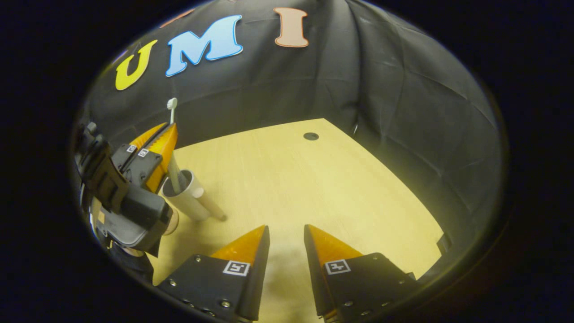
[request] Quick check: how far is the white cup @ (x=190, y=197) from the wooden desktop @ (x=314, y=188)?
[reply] 10.2 inches
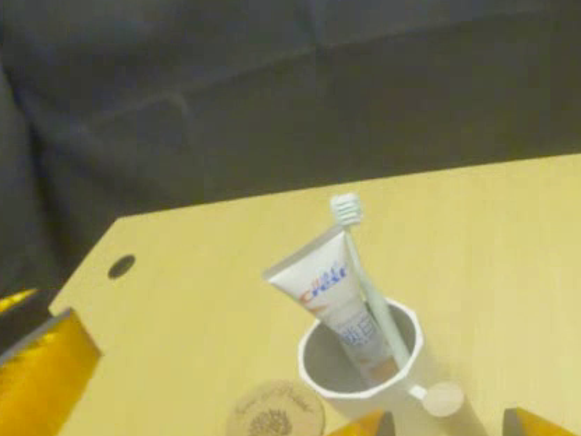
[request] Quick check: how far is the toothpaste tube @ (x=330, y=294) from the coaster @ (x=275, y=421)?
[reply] 7.2 inches
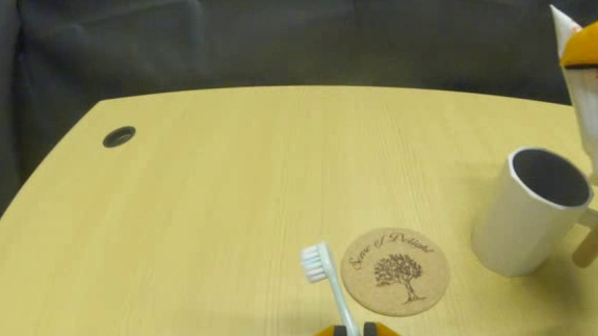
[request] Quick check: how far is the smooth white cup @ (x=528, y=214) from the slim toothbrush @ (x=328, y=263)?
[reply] 6.8 inches
